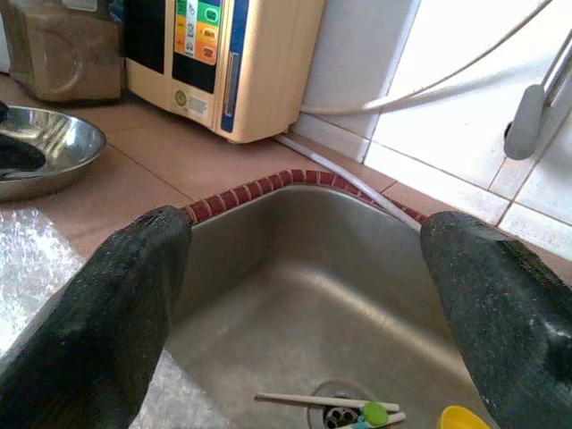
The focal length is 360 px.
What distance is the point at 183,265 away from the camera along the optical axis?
92mm

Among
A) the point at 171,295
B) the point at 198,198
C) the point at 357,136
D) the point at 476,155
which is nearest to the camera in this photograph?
the point at 171,295

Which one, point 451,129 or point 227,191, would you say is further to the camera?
point 451,129

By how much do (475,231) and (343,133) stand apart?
459mm

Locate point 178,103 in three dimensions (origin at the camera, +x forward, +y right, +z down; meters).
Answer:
(0.459, -0.134, -0.135)

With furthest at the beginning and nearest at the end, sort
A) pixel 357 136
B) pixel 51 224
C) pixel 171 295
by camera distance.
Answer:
pixel 357 136, pixel 51 224, pixel 171 295

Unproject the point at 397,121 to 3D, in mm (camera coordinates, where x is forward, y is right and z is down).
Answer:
(475, 151, -115)

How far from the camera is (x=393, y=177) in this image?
49.8cm

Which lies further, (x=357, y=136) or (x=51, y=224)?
(x=357, y=136)

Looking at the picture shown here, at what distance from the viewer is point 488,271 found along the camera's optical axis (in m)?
0.072

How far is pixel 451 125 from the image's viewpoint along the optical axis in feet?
1.436

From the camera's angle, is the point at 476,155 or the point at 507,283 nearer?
the point at 507,283

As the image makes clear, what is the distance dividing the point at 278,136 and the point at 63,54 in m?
0.279

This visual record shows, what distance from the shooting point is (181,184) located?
0.368 meters

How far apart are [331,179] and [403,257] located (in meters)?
0.131

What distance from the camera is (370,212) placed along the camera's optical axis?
16.99 inches

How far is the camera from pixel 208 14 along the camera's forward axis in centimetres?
38.9

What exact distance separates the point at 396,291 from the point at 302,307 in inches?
4.67

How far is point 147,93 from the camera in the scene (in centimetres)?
48.7

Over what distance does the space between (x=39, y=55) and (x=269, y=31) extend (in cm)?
27.1

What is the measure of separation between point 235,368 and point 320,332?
0.112m

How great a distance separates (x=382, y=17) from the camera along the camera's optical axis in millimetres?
450

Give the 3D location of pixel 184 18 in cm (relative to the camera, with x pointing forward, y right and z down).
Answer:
(40.8, -11.2, -21.7)
